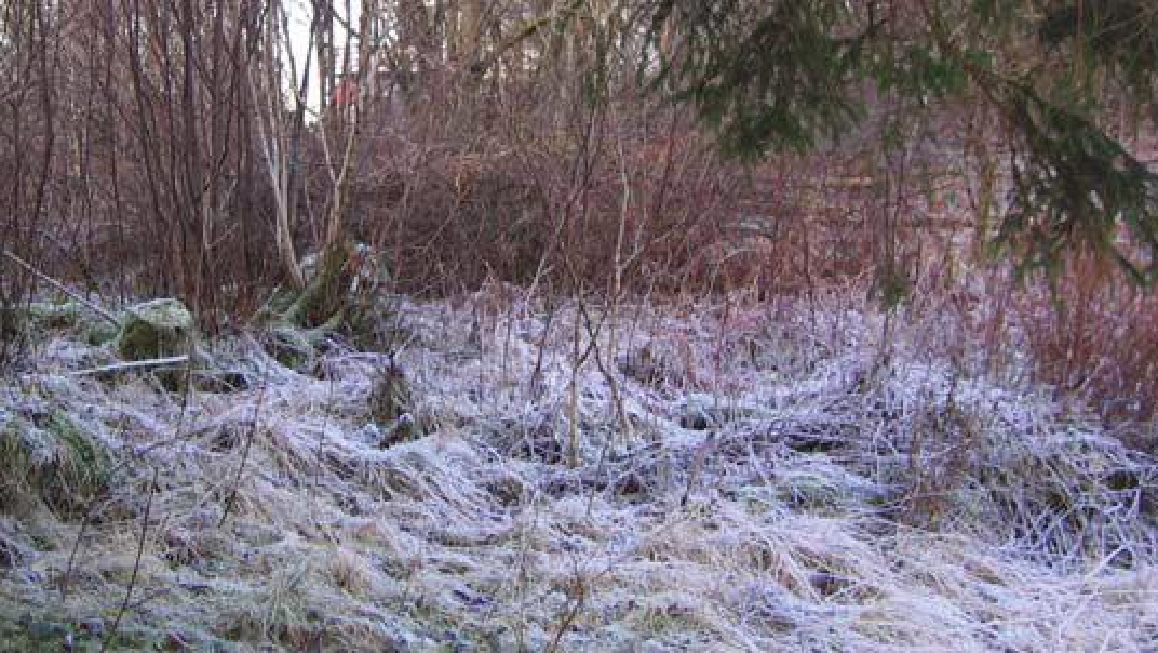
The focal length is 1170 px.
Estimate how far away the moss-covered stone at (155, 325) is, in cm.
519.9
